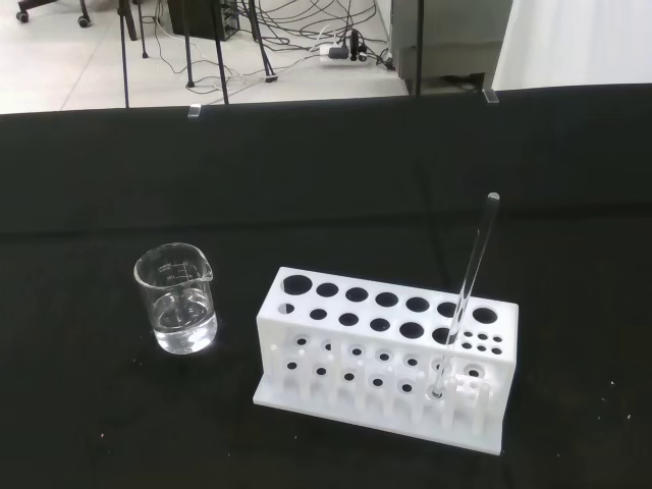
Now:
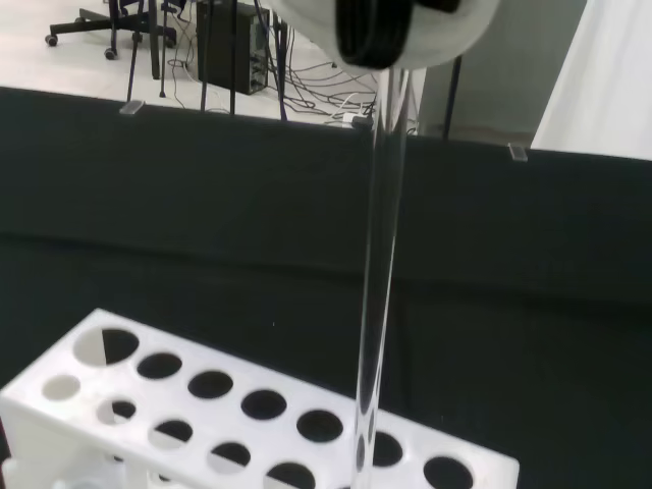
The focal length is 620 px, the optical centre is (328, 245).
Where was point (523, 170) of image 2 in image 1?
[495, 111]
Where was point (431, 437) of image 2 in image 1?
[473, 300]
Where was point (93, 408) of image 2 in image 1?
[305, 314]
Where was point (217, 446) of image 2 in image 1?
[372, 321]
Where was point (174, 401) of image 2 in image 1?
[343, 305]
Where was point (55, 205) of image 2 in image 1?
[184, 201]
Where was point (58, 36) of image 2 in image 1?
[28, 11]
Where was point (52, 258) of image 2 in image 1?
[202, 238]
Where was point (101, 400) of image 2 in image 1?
[308, 310]
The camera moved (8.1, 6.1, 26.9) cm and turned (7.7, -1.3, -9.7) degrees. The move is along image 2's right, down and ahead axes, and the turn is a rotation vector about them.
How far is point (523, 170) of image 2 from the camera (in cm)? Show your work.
Same point in image 1: (495, 111)
Lens distortion: small
Corrected for the turn = (495, 111) rotated by (-7.7, 1.3, 9.7) degrees = (520, 226)
Parallax in y = 226 - 170 = 56 px
Pixels from centre = 226 - 245 = -19 px
Depth = (focal length * move down - pixels from centre * move ahead) / parallax = (620 * 6.1 - (-19) * 26.9) / 56 = (3782 - (-511.1)) / 56 = 4293.1 / 56 = 76.7 cm
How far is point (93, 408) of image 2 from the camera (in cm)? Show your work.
Same point in image 1: (305, 314)
Lens distortion: small
Corrected for the turn = (305, 314) rotated by (-7.7, 1.3, 9.7) degrees = (300, 396)
Parallax in x = 300 - 93 = 207 px
Pixels from centre = 300 - 328 = -28 px
Depth = (focal length * move right - pixels from centre * move ahead) / parallax = (620 * 8.1 - (-28) * 26.9) / 207 = (5022 - (-753.2)) / 207 = 5775.2 / 207 = 27.9 cm
